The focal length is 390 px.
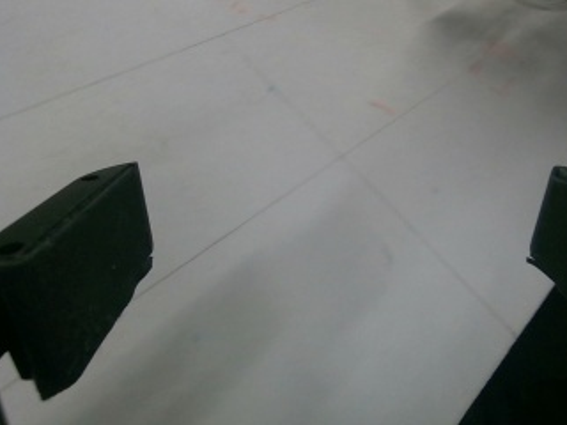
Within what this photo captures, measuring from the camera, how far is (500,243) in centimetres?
17.0

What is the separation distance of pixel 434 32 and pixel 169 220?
20.0cm

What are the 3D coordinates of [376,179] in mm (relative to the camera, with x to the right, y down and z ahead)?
(43, -15, 175)

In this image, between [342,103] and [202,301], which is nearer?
[202,301]

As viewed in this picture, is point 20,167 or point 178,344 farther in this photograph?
point 20,167

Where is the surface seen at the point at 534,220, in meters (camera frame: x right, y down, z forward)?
(0.124, 0.004, 0.179)

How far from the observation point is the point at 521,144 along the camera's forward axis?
0.202 m

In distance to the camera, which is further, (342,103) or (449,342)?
(342,103)

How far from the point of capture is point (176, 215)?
15.3 centimetres

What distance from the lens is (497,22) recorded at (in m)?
0.253

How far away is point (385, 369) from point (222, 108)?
0.131 m

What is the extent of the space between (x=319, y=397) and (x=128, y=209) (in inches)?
3.64

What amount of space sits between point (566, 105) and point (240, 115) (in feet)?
0.665

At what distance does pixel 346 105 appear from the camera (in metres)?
0.194

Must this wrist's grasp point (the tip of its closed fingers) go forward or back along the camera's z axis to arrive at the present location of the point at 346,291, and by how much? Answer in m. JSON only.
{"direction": "forward", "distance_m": 0.042}

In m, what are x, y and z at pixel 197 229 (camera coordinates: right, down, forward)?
(-0.033, 0.006, 0.151)

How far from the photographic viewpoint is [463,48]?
0.232 m

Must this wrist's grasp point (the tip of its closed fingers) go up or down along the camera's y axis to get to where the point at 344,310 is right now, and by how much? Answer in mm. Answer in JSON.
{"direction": "down", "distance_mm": 42}

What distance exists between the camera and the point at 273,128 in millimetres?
180

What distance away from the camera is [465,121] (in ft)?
0.666

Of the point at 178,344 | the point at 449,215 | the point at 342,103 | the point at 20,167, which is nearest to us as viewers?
the point at 178,344

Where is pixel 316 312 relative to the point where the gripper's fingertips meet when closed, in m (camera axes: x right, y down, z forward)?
(-0.002, 0.042, 0.037)

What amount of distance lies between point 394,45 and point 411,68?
0.76 inches

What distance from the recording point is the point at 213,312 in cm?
13.8

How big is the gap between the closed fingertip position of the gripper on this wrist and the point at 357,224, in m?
0.060

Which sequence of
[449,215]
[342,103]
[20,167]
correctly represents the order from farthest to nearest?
[342,103]
[449,215]
[20,167]

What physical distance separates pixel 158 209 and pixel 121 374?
0.193ft
